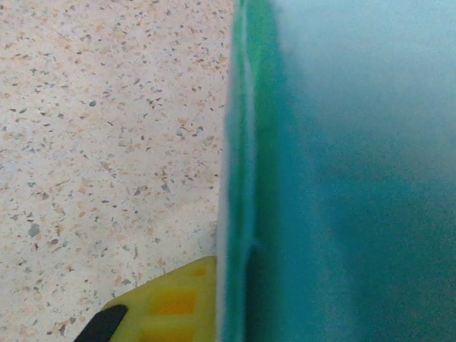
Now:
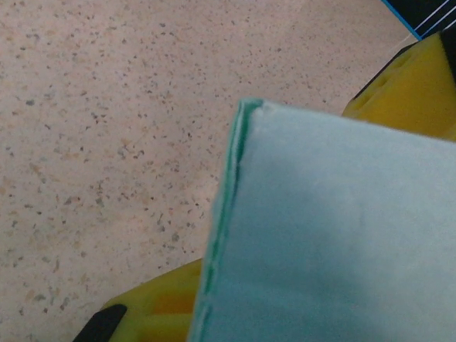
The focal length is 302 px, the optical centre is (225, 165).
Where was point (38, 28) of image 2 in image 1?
[88, 28]
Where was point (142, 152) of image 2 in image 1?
[201, 128]
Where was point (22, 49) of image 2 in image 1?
[79, 53]
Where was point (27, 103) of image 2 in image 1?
[90, 104]
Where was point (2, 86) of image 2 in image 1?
[68, 94]
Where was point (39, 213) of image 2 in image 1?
[115, 206]
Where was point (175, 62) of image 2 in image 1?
[225, 18]
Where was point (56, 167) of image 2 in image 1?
[122, 160]
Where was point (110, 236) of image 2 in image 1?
[180, 220]
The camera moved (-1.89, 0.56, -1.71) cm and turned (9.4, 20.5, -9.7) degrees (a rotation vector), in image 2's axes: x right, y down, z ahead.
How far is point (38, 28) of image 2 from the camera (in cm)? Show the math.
Match in image 1: (88, 28)
Lens distortion: small
Corrected for the turn = (88, 28) rotated by (-9.4, -20.5, 9.7) degrees = (-28, 24)
Parallax in x = -28 - 38 = -66 px
Pixels from centre = -28 - 225 = -253 px
Depth = (focal length * move right - pixels from centre * move ahead) / parallax = (302 * (-1.89) - (-253) * (-1.71)) / (-66) = (-570.78 - 432.63) / (-66) = -1003.41 / (-66) = 15.2 cm
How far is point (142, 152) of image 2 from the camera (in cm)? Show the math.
Match in image 1: (201, 128)
Lens distortion: small
Corrected for the turn = (201, 128) rotated by (-9.4, -20.5, 9.7) degrees = (88, 163)
Parallax in x = 88 - 142 = -54 px
Pixels from centre = 88 - 225 = -137 px
Depth = (focal length * move right - pixels from centre * move ahead) / parallax = (302 * (-1.89) - (-137) * (-1.71)) / (-54) = (-570.78 - 234.27) / (-54) = -805.05 / (-54) = 14.9 cm
